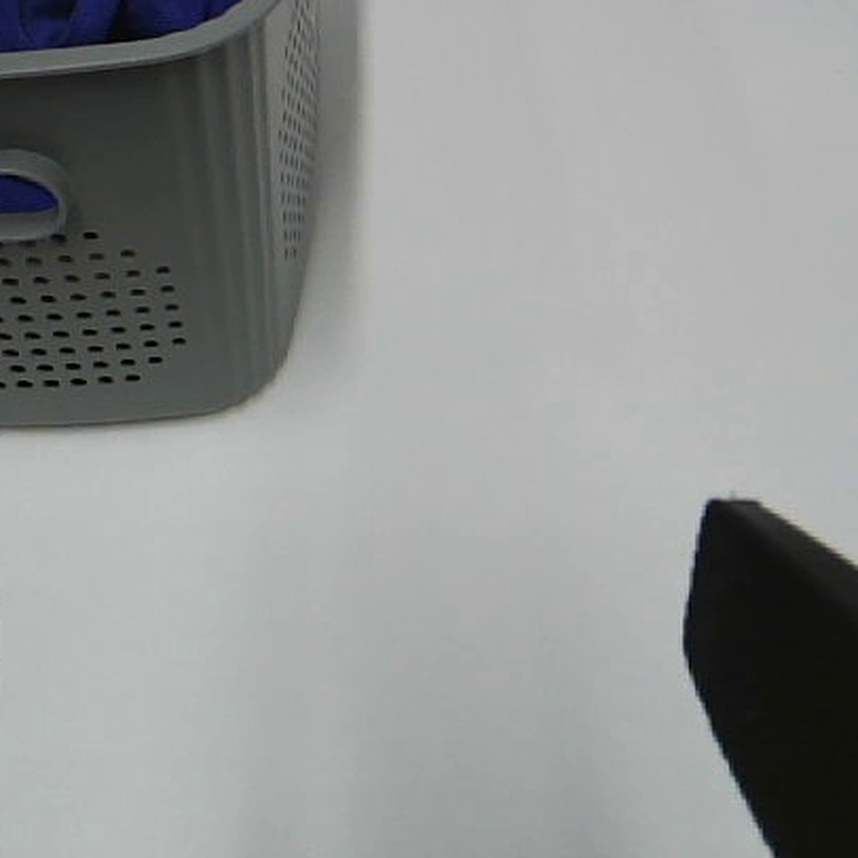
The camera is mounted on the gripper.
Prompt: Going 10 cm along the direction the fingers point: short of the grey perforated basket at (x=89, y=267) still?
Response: yep

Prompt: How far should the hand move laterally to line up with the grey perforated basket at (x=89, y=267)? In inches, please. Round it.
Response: left by 3 in

